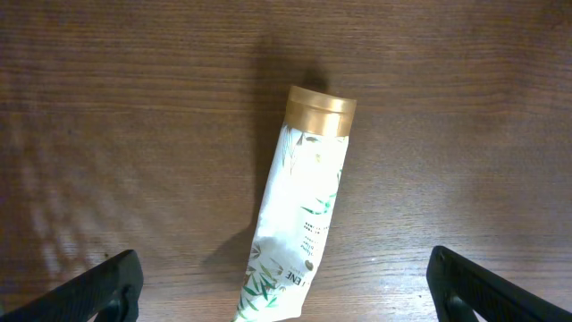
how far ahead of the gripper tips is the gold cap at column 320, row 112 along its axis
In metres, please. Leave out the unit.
0.109
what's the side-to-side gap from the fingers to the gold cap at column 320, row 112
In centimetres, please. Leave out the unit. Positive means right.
2.2
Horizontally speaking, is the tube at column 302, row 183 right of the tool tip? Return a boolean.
true
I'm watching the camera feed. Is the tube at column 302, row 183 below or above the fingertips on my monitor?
above
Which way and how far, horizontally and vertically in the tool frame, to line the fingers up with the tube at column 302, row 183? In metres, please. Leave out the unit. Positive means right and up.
0.012, -0.031
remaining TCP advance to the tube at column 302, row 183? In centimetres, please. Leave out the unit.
10.6
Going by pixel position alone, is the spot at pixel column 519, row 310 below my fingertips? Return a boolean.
true
